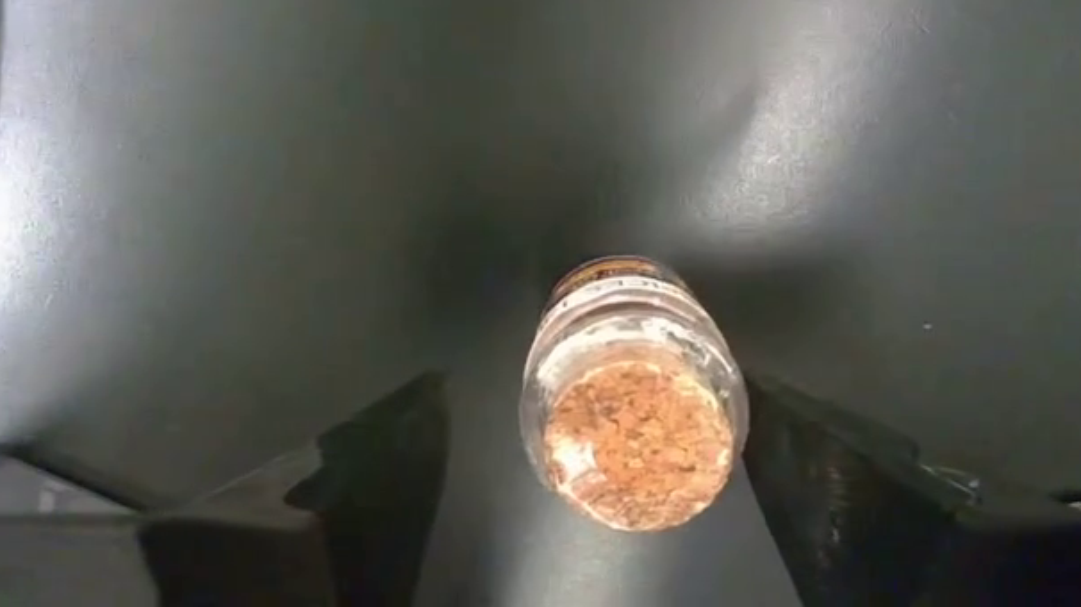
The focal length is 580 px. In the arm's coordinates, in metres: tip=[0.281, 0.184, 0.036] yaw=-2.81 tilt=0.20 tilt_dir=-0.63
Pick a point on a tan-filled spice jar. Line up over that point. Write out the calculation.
Tan-filled spice jar: pixel (634, 395)
Where the gripper would land: (595, 391)
Gap right in the image ≈ 0.007 m
Gap up in the image ≈ 0.007 m
Image right, in the arm's axes = (cos(yaw), sin(yaw)) = (cos(-2.81), sin(-2.81)) = (-0.946, -0.326)
Image up, in the arm's axes = (-sin(yaw), cos(yaw)) = (0.326, -0.946)
Move = gap right · image right + gap up · image up = 0.007 · (-0.946, -0.326) + 0.007 · (0.326, -0.946) = (-0.004, -0.009) m
New position = tip + move = (0.281, 0.184) + (-0.004, -0.009) = (0.277, 0.175) m
Length of the move = √((-0.004)² + (-0.009)²) = 0.010 m
Lined up already (within 0.02 m)? 0.010 < 0.02, so yes
